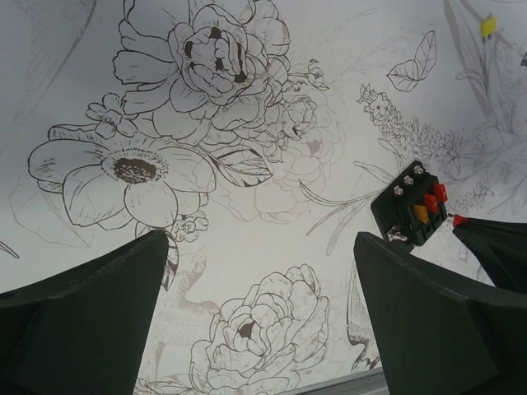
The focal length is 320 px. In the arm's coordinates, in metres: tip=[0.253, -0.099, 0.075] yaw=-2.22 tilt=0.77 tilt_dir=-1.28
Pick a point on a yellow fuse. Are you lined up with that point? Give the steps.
Yellow fuse: at (420, 210)
Where the gripper would land, going straight down: (199, 200)
Offset right in the picture: about 0.195 m
Offset up in the picture: about -0.030 m
Picture right, in the arm's axes = (cos(yaw), sin(yaw)) = (cos(-2.22), sin(-2.22)) = (-0.605, -0.797)
Picture up, in the arm's axes = (-sin(yaw), cos(yaw)) = (0.797, -0.605)
Move = offset right * picture right + offset up * picture up = 0.195 * (-0.605, -0.797) + (-0.030) * (0.797, -0.605) = (-0.142, -0.137) m
New position = tip + move = (0.253, -0.099) + (-0.142, -0.137) = (0.111, -0.236) m
Length of the move = sqrt((-0.142)^2 + (-0.137)^2) = 0.197 m
Lined up (within 0.02 m)? 0.197 >= 0.02, so no
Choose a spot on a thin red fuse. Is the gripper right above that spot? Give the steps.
Thin red fuse: at (440, 191)
Where the gripper would land, going straight down: (199, 200)
Offset right in the picture: about 0.222 m
Offset up in the picture: about -0.016 m (measured in the arm's xy plane; from this camera angle, the point appears above the landing spot)
Picture right, in the arm's axes = (cos(yaw), sin(yaw)) = (cos(-2.22), sin(-2.22)) = (-0.605, -0.797)
Picture up, in the arm's axes = (-sin(yaw), cos(yaw)) = (0.797, -0.605)
Move = offset right * picture right + offset up * picture up = 0.222 * (-0.605, -0.797) + (-0.016) * (0.797, -0.605) = (-0.147, -0.167) m
New position = tip + move = (0.253, -0.099) + (-0.147, -0.167) = (0.106, -0.266) m
Length of the move = sqrt((-0.147)^2 + (-0.167)^2) = 0.222 m
Lined up (within 0.02 m)? 0.222 >= 0.02, so no
